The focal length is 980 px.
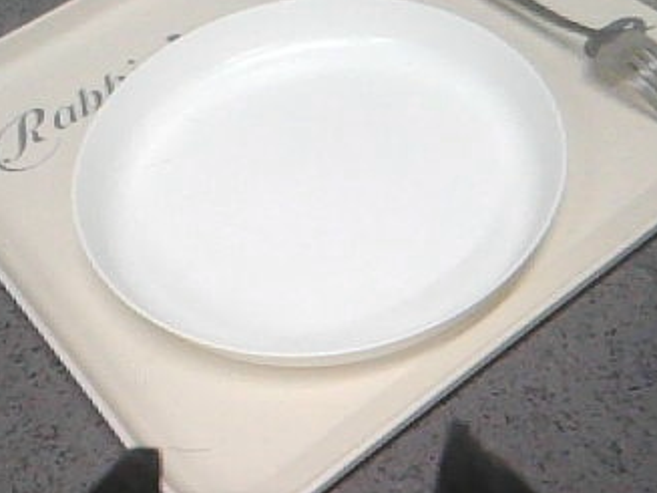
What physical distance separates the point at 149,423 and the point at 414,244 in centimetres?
11.3

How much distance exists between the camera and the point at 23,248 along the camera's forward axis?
14.83 inches

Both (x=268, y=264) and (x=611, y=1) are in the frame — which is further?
(x=611, y=1)

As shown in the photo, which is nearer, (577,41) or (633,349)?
(633,349)

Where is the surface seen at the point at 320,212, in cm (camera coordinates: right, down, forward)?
(-0.3, -1.3, 37.0)

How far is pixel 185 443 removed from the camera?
0.315 meters

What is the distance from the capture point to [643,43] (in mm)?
402

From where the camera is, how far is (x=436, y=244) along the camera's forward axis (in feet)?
1.162

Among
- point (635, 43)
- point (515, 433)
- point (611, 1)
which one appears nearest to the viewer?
point (515, 433)

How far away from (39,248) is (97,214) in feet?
0.096

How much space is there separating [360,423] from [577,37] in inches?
7.96

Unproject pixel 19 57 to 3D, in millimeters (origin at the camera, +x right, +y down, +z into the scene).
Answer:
(-139, -85, 447)

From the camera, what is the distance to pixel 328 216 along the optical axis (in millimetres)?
368

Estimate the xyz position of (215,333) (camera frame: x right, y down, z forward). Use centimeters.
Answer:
(-3.9, 3.0, 33.7)

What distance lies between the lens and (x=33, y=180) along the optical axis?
0.400 metres

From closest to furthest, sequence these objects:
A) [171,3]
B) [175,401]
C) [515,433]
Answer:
1. [515,433]
2. [175,401]
3. [171,3]

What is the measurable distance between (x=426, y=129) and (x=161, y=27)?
0.142 metres

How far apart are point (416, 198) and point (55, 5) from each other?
0.722 ft

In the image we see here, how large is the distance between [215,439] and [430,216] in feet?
0.376

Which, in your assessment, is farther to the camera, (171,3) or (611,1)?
(171,3)

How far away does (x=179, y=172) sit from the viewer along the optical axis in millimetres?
391

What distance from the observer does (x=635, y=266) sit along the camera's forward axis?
1.122ft

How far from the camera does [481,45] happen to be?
15.84 inches
